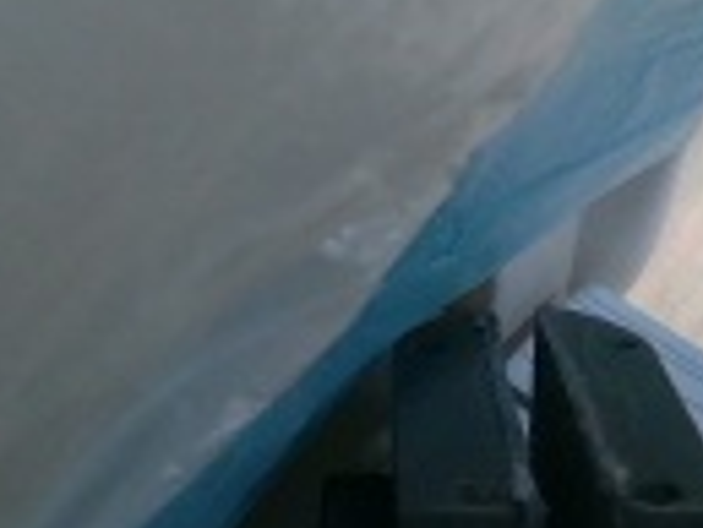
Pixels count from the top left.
measured distance the point at 438,487 to the point at 651,492 (cm) = 1.4
the point at 678,242 distance from lens (cm) = 15.0
depth offset the point at 634,323 relative to the point at 438,405 (cm) = 4.1
the point at 438,487-the point at 683,258 closer to camera = point at 438,487
range to the point at 651,492 (cm) = 7.3
the point at 683,258 distance from the point at 678,242 (cm) = 0.3
sensor-to-point at 574,378 distance (cm) = 8.9
